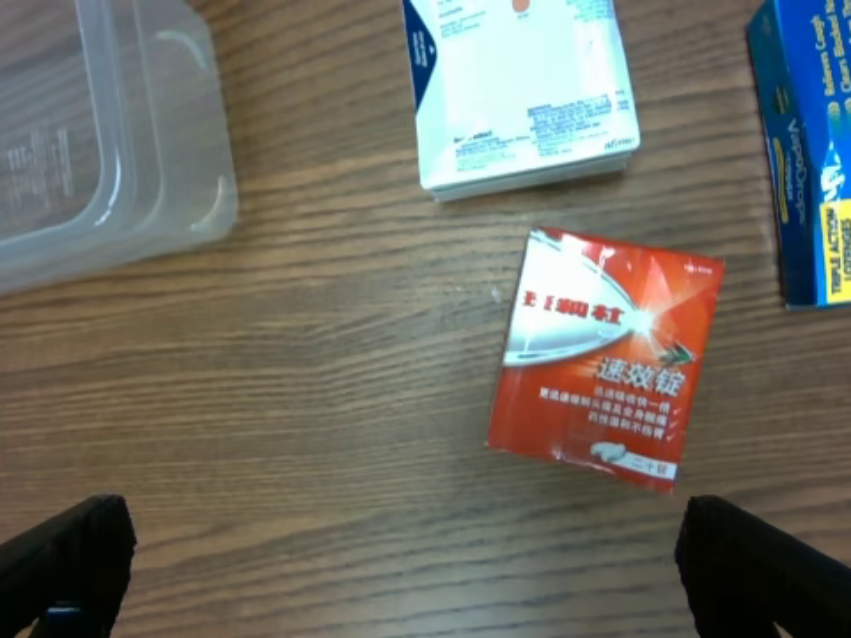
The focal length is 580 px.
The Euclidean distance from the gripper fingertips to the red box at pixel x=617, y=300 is 6 in.
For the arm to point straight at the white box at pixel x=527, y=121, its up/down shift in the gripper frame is 2 in up.
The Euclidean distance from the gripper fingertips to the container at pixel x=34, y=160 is 12 in.
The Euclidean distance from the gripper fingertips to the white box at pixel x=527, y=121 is 6 in.
